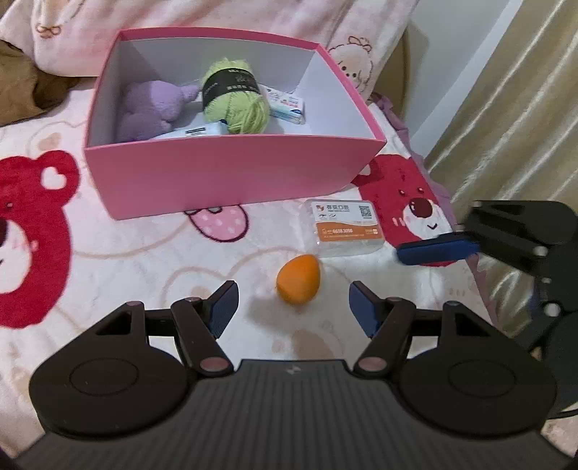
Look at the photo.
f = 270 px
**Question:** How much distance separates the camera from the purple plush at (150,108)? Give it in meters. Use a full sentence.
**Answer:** The range from the camera to the purple plush at (150,108) is 0.258 m.

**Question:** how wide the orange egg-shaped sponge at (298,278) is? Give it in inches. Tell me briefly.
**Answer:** The orange egg-shaped sponge at (298,278) is roughly 1.6 in across.

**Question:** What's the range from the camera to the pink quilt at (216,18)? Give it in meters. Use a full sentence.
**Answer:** The camera sees the pink quilt at (216,18) at a depth of 0.281 m.

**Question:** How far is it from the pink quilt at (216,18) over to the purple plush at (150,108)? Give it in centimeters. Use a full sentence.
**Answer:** Measured in 3D, the distance from the pink quilt at (216,18) to the purple plush at (150,108) is 16.3 cm.

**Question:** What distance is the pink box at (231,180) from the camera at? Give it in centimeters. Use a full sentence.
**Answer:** Looking through the camera, the pink box at (231,180) is about 23.9 cm away.

